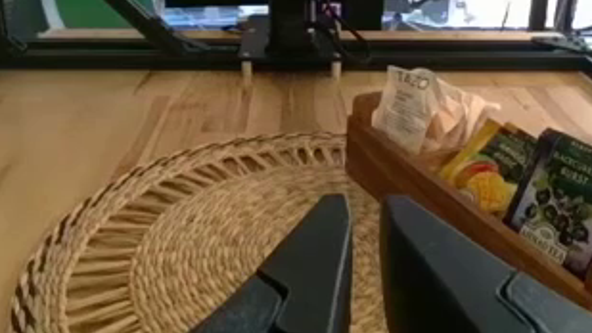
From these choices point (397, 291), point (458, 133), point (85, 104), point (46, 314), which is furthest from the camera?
point (85, 104)

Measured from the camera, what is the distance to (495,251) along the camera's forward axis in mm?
353

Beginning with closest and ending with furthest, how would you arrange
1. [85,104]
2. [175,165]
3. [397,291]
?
[397,291], [175,165], [85,104]

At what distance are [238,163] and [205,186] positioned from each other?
4.3cm

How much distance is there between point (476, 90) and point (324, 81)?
174mm

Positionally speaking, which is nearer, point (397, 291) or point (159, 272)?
point (397, 291)

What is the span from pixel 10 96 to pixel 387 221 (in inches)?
26.39

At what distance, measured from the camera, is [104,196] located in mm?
471

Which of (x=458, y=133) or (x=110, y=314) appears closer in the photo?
(x=110, y=314)

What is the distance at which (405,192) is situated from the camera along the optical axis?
1.411ft

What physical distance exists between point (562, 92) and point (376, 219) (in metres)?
0.37

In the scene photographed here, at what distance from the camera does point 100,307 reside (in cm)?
36.1

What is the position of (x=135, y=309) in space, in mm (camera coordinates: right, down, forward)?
(-91, 80, 360)

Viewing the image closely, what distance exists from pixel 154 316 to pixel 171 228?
88 millimetres

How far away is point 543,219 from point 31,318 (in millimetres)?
287

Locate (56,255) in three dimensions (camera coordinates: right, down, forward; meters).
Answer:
(-0.152, 0.056, 0.404)

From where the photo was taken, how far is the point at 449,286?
7.1 centimetres

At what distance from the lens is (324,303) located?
6.8cm

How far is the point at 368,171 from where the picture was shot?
0.47 meters

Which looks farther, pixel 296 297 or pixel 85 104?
pixel 85 104

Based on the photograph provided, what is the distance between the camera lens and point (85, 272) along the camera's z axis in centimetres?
38.9

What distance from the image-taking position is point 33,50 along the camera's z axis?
0.76 m

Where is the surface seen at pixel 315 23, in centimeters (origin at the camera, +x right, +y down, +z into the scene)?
(2.4, -17.3, 73.6)
